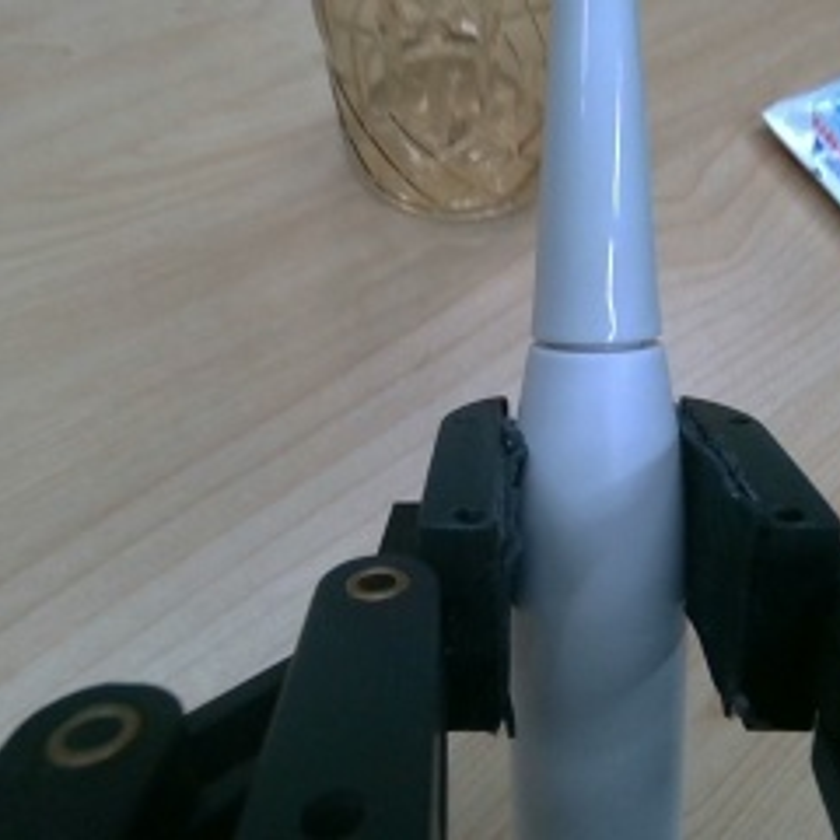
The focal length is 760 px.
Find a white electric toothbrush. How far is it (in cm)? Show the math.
Position in the image: (600, 593)
Endpoints: (519, 420), (673, 420)
Apparent size = 673 - 519 = 154 px
Physical size ≈ 1.9 cm
Depth = focal length × physical size / apparent size = 760 × 1.9 / 154 = 9.4 cm
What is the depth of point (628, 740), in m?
0.097
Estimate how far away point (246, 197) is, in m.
0.233
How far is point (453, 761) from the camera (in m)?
0.178
